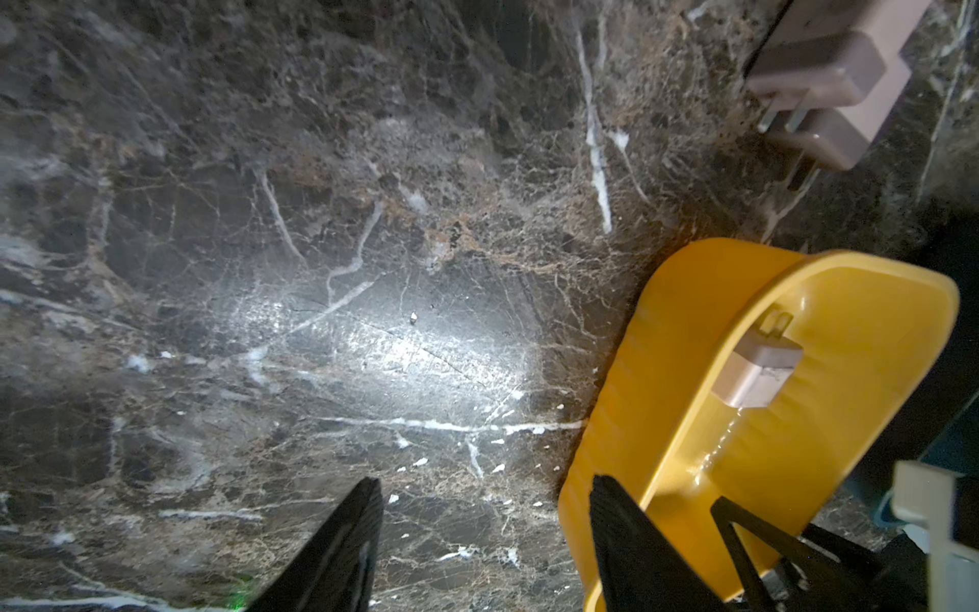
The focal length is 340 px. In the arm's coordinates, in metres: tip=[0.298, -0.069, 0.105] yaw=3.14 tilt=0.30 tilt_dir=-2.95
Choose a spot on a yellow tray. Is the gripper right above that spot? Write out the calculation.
Yellow tray: at (875, 309)
Going straight down, the gripper lands at: (431, 332)
Offset right in the picture ≈ 0.232 m
Offset up in the picture ≈ 0.003 m
Picture right, in the arm's axes = (cos(yaw), sin(yaw)) = (cos(3.14), sin(3.14)) = (-1.000, 0.002)
Picture up, in the arm's axes = (-sin(yaw), cos(yaw)) = (-0.002, -1.000)
Move = offset right · picture right + offset up · picture up = 0.232 · (-1.000, 0.002) + 0.003 · (-0.002, -1.000) = (-0.232, -0.003) m
Target = tip + move = (0.298, -0.069) + (-0.232, -0.003) = (0.066, -0.072) m
Distance to move = √((-0.232)² + (-0.003)²) = 0.232 m
Lined up (within 0.02 m)? 0.232 ≥ 0.02, so no
